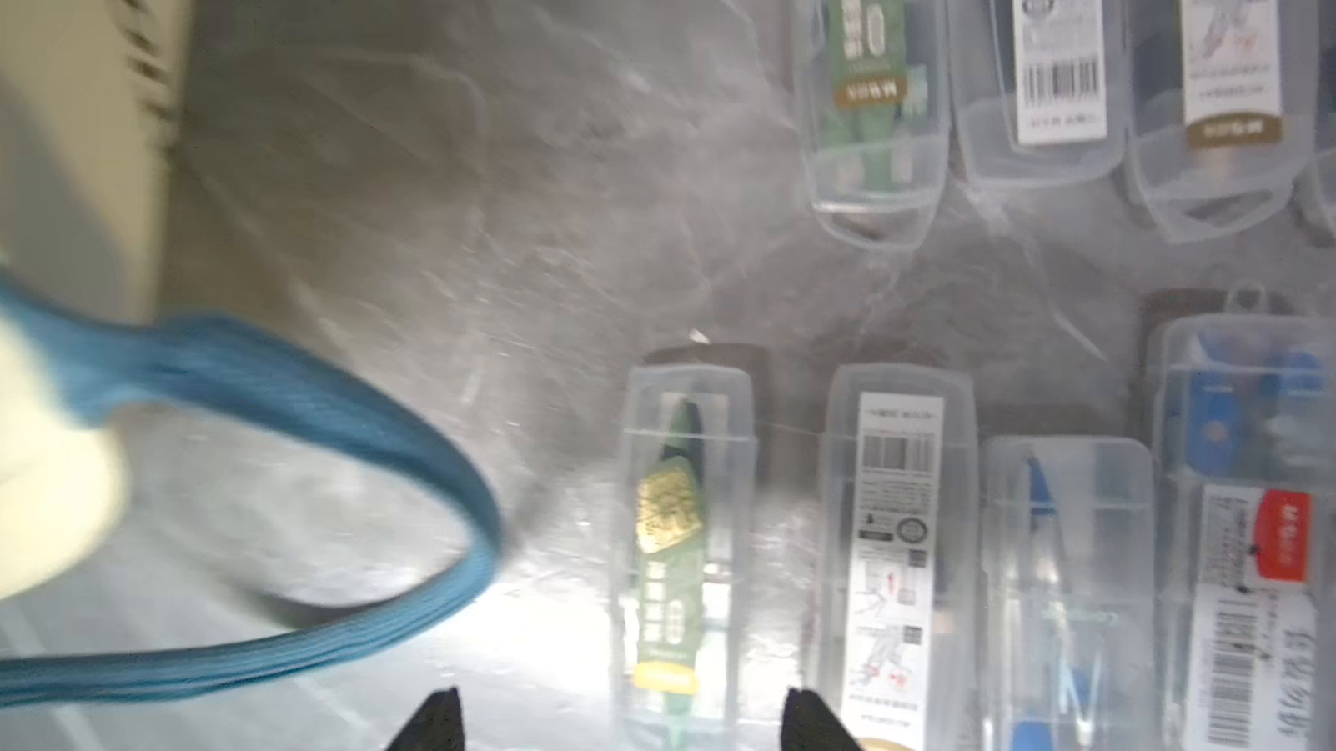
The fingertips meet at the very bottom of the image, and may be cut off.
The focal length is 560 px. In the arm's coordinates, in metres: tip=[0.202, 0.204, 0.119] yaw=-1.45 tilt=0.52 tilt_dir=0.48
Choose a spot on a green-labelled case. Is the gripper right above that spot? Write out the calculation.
Green-labelled case: at (680, 574)
Spot straight below the gripper: (668, 563)
Offset right in the picture ≈ 0.005 m
Offset up in the picture ≈ -0.004 m
Picture right, in the arm's axes = (cos(yaw), sin(yaw)) = (cos(-1.45), sin(-1.45)) = (0.121, -0.993)
Picture up, in the arm's axes = (-sin(yaw), cos(yaw)) = (0.993, 0.121)
Move = offset right * picture right + offset up * picture up = 0.005 * (0.121, -0.993) + (-0.004) * (0.993, 0.121) = (-0.003, -0.005) m
Goal = tip + move = (0.202, 0.204) + (-0.003, -0.005) = (0.199, 0.199) m
Distance to move = sqrt((-0.003)^2 + (-0.005)^2) = 0.006 m
Lined up (within 0.02 m)? 0.006 < 0.02, so yes
